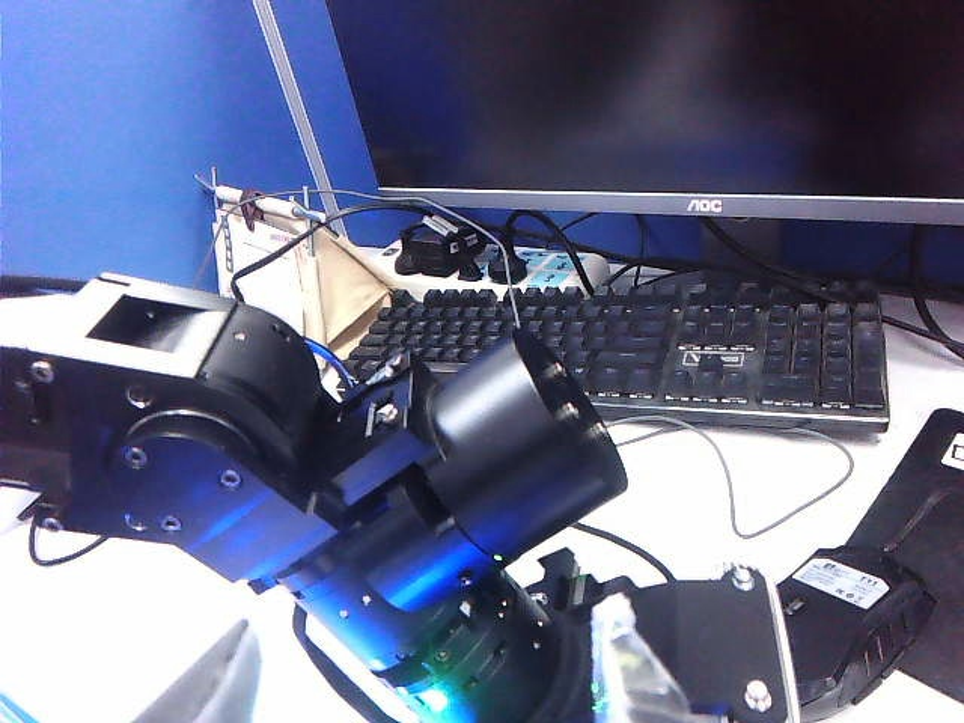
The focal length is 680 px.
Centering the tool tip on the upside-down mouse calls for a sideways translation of 17.5 centimeters to the right.
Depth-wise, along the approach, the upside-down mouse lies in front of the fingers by 15.9 centimeters.
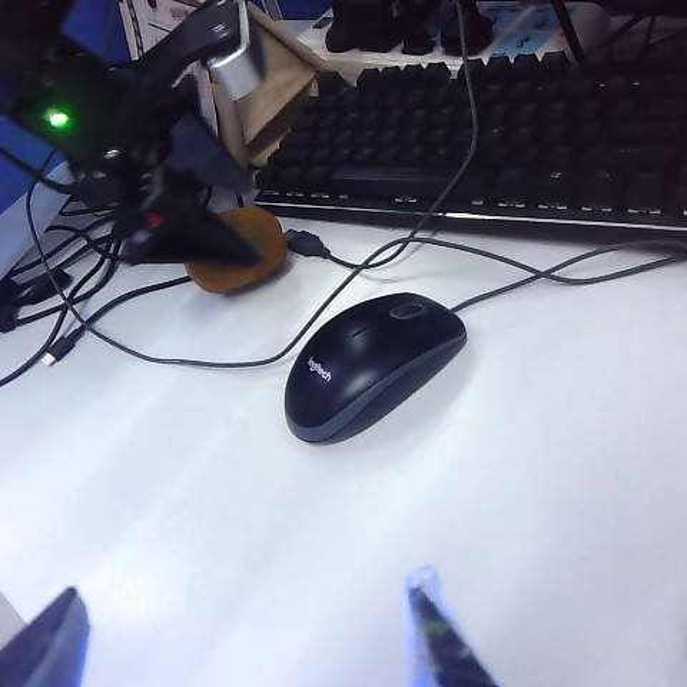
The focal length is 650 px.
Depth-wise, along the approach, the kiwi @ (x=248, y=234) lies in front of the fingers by 34.8 centimeters.
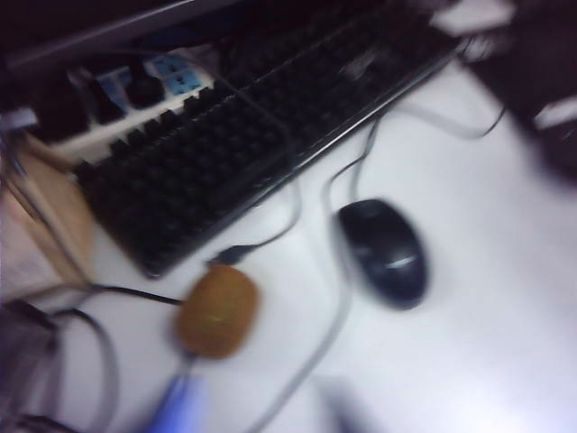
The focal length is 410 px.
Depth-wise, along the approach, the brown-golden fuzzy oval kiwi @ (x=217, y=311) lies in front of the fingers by 16.4 centimeters.
